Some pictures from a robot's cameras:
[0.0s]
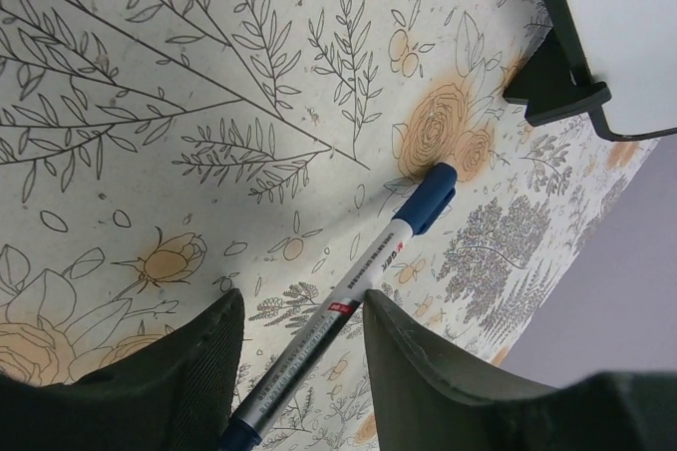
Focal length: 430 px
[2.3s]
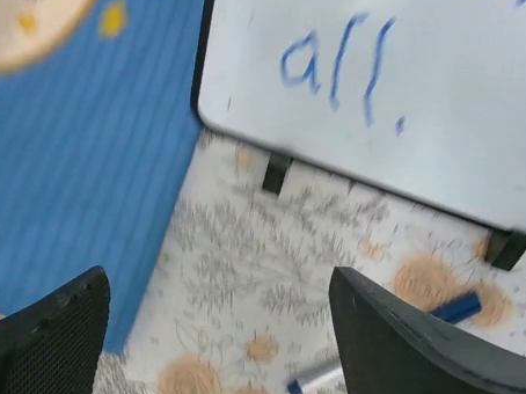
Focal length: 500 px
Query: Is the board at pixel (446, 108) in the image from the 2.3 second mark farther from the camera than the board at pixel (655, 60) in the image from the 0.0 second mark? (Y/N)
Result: Y.
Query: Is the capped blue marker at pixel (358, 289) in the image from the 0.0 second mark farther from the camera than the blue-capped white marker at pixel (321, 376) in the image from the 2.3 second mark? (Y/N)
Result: N.
